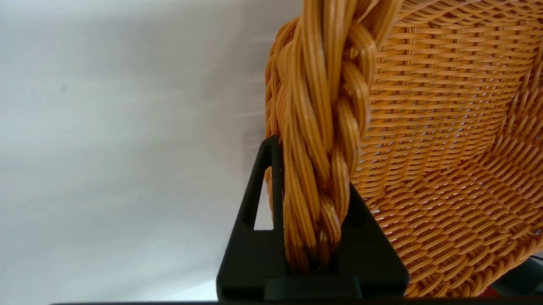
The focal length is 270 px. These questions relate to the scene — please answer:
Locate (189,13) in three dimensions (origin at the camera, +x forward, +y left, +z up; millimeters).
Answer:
(128, 41, 67)

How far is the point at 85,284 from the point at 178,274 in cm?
5.7

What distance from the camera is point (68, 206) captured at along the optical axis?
0.467 feet

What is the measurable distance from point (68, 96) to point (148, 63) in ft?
0.124

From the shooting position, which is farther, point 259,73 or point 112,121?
point 259,73

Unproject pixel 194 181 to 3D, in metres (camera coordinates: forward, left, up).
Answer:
(0.171, 0.051, -0.016)

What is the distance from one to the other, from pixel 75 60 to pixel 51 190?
2.63 inches

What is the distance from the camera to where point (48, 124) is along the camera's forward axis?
122 millimetres

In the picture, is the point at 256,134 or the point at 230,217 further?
the point at 230,217

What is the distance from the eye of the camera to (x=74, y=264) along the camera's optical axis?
159mm

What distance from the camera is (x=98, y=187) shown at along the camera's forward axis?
145 mm

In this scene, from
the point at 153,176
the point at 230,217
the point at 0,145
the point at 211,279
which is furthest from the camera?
the point at 211,279

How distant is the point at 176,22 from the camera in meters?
0.127

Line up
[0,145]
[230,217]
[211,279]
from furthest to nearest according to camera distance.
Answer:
[211,279]
[230,217]
[0,145]

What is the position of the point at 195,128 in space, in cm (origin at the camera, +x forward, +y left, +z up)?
(15.6, 4.6, 1.6)

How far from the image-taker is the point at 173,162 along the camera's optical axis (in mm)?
159

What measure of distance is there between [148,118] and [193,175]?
44 millimetres

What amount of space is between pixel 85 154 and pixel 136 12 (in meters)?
0.073

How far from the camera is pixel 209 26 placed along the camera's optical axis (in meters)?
0.135

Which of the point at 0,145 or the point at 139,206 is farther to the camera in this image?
the point at 139,206

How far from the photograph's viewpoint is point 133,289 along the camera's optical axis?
188 mm

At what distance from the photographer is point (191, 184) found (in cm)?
17.1

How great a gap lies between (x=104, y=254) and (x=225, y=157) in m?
0.094
